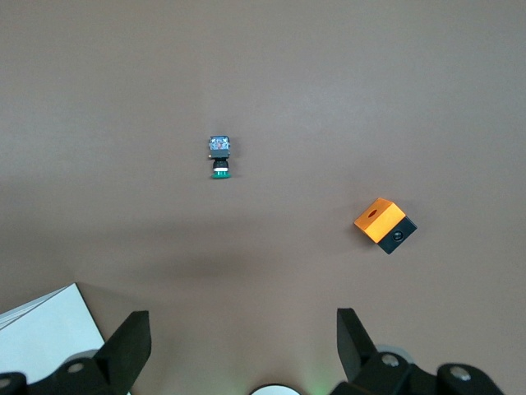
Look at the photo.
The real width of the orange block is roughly 3 in.
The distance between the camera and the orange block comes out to 22 in.
